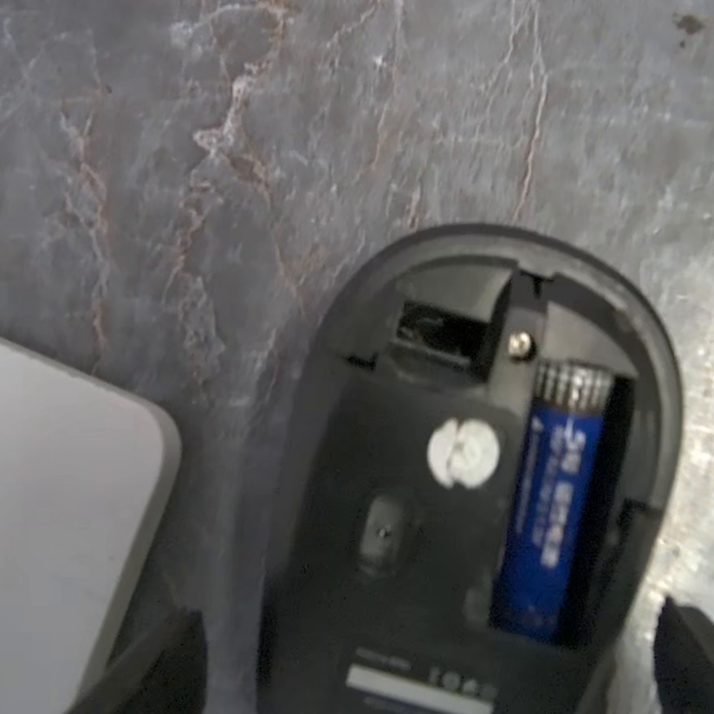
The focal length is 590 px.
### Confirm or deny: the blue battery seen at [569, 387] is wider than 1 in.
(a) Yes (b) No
(b)

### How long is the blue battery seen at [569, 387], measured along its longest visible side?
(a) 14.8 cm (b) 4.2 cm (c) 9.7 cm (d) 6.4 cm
(b)

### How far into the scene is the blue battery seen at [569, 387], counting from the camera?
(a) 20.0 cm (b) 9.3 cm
(b)

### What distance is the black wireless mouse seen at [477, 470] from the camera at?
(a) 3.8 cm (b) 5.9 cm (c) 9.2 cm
(c)

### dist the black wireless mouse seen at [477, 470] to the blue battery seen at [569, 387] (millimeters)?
19 mm

